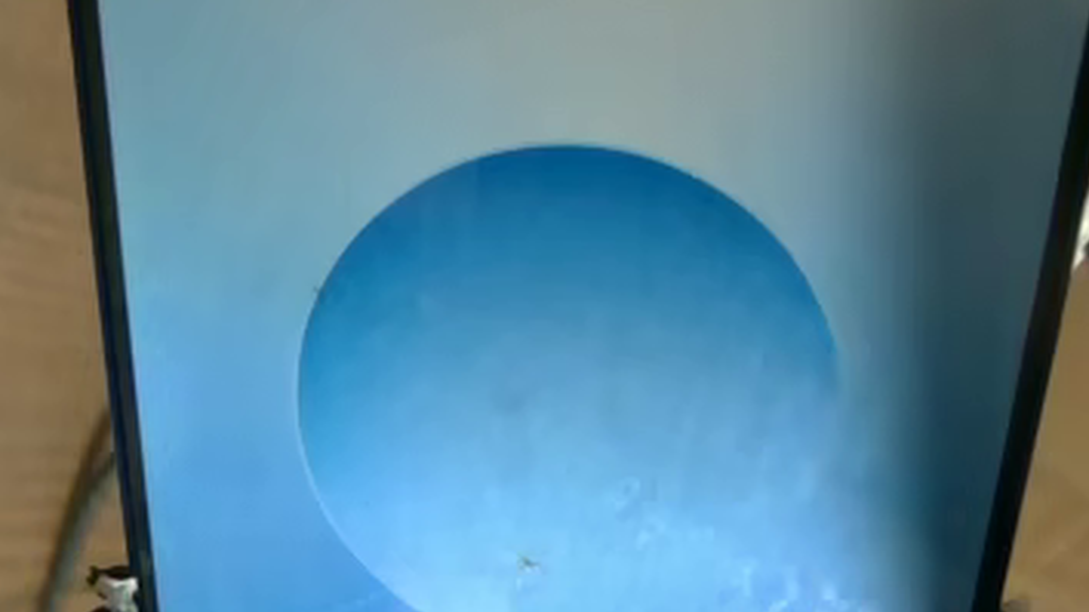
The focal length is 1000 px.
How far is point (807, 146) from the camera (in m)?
0.07
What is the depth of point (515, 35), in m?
0.07
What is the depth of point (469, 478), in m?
0.08
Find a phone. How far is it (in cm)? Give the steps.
Location: (598, 56)
Edges: (106, 316), (1056, 316)
Apparent size = 1056 - 106 = 950 px
Real size ~ 7.5 cm
Depth = focal length * real size / apparent size = 1000 * 7.5 / 950 = 7.9 cm
